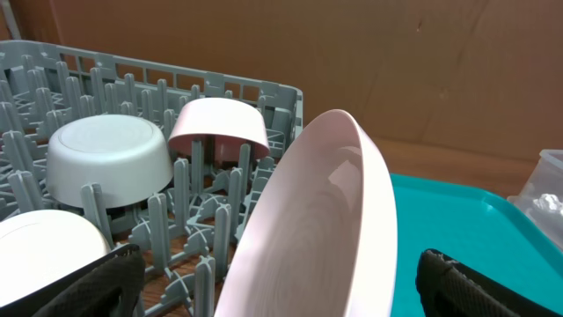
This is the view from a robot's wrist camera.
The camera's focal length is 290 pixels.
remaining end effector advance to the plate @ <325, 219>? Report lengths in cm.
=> 5.9 cm
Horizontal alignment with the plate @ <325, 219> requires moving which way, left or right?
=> right
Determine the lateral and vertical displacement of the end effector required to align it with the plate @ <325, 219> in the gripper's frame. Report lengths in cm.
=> right: 2.5 cm / down: 2.9 cm
